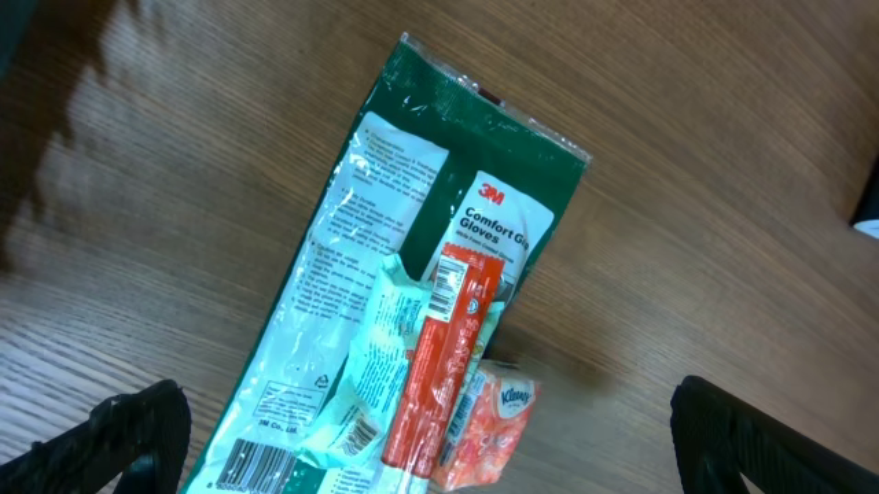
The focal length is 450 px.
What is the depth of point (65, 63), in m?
0.216
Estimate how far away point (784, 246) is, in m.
0.349
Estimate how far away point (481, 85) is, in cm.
27.0
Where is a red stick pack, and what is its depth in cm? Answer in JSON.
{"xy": [469, 269], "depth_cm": 23.0}
